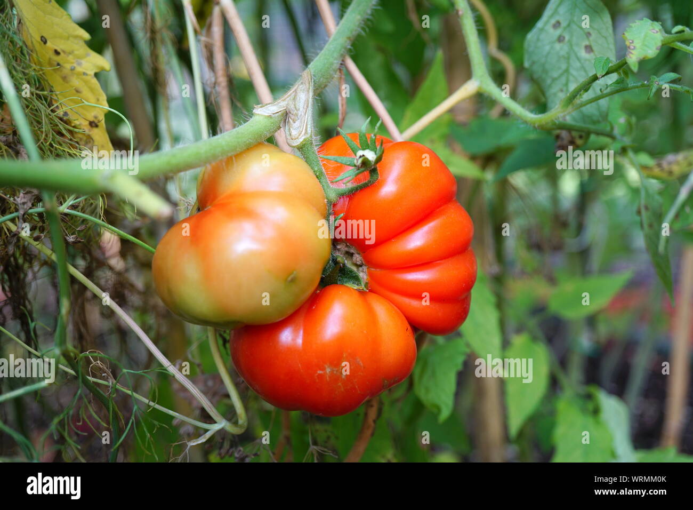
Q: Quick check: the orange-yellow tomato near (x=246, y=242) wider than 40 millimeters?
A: yep
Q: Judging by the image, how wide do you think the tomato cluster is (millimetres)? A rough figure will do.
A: Around 131 millimeters, I'd say.
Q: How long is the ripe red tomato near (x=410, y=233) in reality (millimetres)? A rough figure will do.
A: I make the ripe red tomato near (x=410, y=233) about 97 millimeters.
